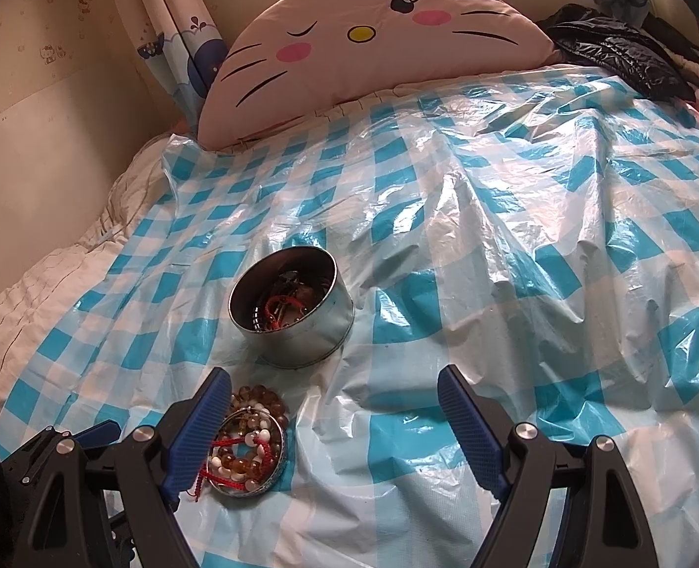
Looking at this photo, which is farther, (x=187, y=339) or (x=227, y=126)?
(x=227, y=126)

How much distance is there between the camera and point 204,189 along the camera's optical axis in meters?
0.66

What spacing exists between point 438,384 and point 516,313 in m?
0.09

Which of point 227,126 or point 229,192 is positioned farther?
point 227,126

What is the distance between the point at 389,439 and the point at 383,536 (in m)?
0.06

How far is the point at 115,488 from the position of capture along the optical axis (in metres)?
0.05

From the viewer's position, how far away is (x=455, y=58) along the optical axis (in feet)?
1.91

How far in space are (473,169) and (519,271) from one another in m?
0.20

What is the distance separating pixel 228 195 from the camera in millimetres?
605

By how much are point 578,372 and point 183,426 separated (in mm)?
203

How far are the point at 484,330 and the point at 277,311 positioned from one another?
0.18 meters

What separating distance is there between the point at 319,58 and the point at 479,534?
0.92 m

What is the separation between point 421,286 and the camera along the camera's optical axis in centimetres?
22.6

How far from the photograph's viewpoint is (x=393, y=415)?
0.18 metres

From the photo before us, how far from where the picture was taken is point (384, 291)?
0.25 m

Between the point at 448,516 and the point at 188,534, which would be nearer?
the point at 448,516

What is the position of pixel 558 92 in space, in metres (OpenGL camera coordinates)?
(0.409, 0.371, -0.394)

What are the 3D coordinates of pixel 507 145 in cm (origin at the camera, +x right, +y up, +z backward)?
(23.7, 20.7, -37.5)

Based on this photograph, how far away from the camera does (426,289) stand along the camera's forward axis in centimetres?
22.2

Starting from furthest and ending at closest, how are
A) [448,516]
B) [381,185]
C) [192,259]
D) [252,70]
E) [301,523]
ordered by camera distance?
1. [252,70]
2. [192,259]
3. [381,185]
4. [301,523]
5. [448,516]

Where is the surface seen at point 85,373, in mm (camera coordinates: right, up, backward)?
(-357, -120, -282)

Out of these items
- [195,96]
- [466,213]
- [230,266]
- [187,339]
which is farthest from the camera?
[195,96]

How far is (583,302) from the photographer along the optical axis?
0.15 m
